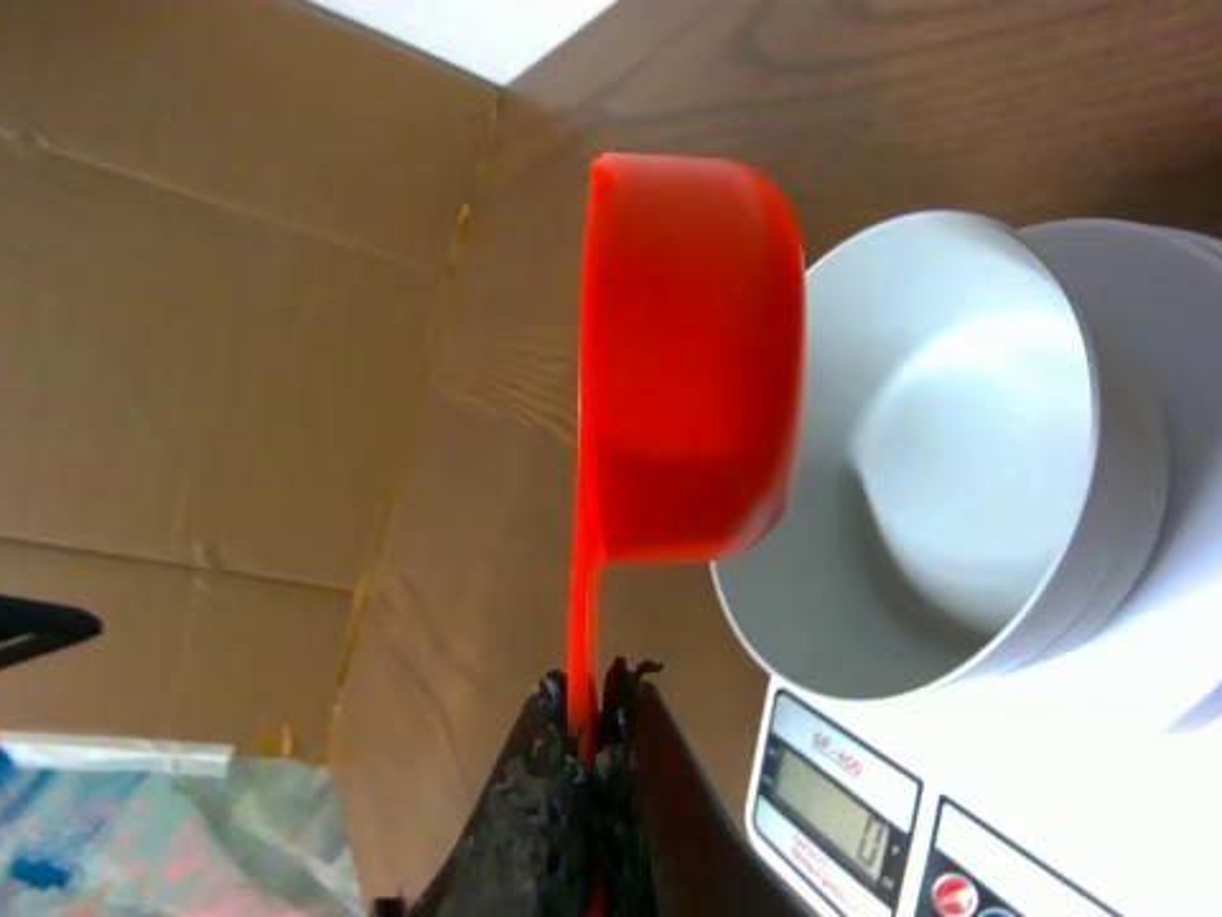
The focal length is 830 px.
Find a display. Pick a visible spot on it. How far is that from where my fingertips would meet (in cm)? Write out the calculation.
Where the fingertips would meet: at (567, 758), depth ≈ 9.5 cm
Display: at (846, 824), depth ≈ 26.0 cm
Forward = object depth − fingertip depth = 26.0 − 9.5 = 16.5 cm
Right of the fingertips ≈ 8.8 cm
Down from the fingertips ≈ 8.2 cm
Distance = √(forward² + right² + down²) = √(16.5² + 8.8² + 8.2²) = 20.4 cm
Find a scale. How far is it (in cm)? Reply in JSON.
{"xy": [1106, 780], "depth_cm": 19.1}
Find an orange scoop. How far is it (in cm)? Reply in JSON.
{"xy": [693, 255], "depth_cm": 9.4}
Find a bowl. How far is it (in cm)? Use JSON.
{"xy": [953, 551], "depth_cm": 22.3}
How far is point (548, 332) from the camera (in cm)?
63.9
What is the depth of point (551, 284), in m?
0.656
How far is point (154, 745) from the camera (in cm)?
91.9
